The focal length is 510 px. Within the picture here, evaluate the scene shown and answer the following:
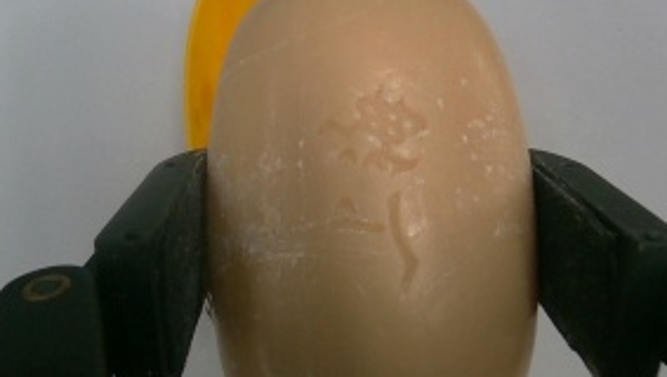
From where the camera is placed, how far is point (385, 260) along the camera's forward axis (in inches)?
2.65

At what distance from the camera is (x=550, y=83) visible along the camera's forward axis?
191 mm

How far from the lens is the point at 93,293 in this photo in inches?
2.50

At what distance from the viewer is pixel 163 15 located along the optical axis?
7.36 inches

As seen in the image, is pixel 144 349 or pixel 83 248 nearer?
pixel 144 349

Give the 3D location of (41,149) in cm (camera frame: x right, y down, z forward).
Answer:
(-10.2, -1.4, 17.6)

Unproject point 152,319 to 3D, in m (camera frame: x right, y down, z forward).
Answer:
(-0.024, 0.017, 0.067)

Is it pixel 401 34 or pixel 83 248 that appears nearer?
pixel 401 34

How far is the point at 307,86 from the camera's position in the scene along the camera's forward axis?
7.1 cm

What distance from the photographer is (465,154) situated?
0.07 metres

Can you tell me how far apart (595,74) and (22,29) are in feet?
0.70

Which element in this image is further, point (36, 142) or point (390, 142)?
point (36, 142)

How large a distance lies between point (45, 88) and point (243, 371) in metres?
0.15

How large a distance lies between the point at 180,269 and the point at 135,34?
0.462 ft

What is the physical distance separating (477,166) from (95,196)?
145mm

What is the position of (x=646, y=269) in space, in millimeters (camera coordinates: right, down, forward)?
(39, 10, 65)

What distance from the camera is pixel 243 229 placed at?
73mm

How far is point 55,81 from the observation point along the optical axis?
0.18 meters

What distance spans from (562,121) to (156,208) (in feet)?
0.53

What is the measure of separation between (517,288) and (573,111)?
13.6cm

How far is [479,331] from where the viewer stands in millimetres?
72
